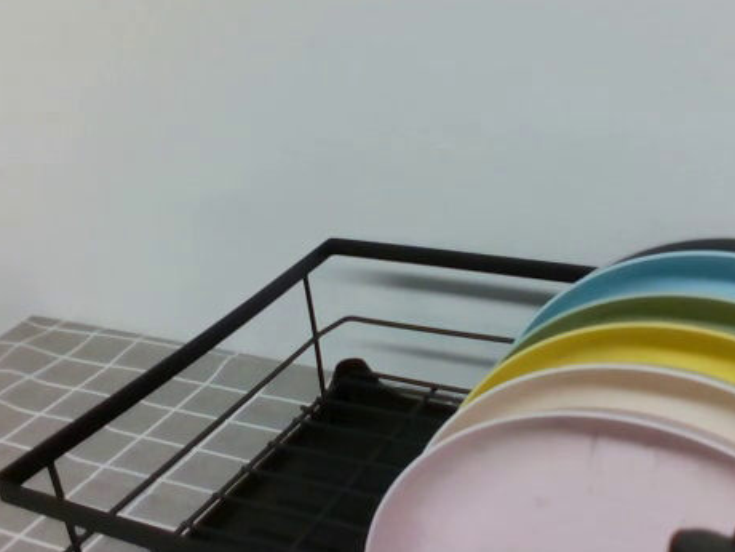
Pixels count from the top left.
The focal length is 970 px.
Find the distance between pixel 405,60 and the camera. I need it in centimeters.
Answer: 56.9
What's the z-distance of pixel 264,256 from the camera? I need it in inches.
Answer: 27.6
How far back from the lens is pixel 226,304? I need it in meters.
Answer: 0.745
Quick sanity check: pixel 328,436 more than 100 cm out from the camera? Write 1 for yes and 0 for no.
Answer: 0
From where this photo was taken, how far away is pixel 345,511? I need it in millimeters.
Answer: 548
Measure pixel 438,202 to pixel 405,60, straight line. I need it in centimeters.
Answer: 8.9
